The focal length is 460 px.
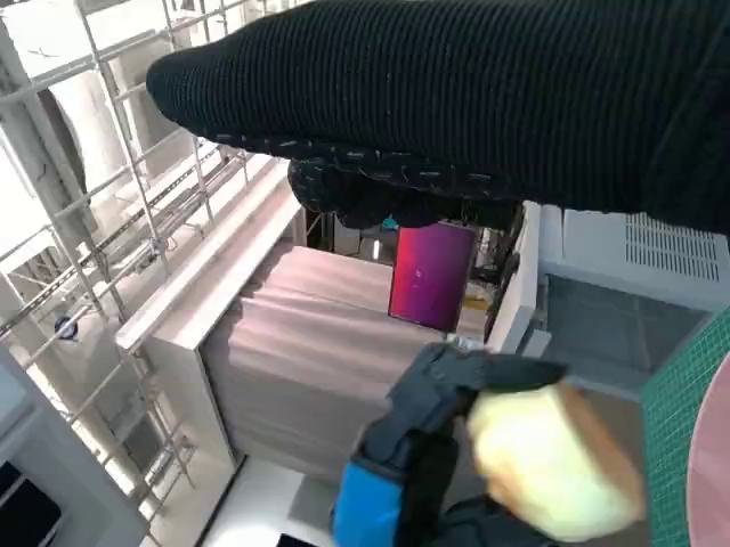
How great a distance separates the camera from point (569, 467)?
155mm

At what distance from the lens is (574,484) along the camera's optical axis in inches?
6.05

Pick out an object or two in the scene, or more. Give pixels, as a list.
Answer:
- roll (552, 462)

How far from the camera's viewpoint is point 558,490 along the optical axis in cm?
15.6

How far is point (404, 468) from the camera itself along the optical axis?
181mm

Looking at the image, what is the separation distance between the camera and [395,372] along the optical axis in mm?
1906

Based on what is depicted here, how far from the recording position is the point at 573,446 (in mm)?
156

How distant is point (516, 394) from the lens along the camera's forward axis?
0.565 feet

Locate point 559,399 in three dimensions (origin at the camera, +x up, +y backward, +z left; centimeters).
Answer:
(-4.6, -16.3, -7.0)

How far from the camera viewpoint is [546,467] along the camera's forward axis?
15.8 centimetres
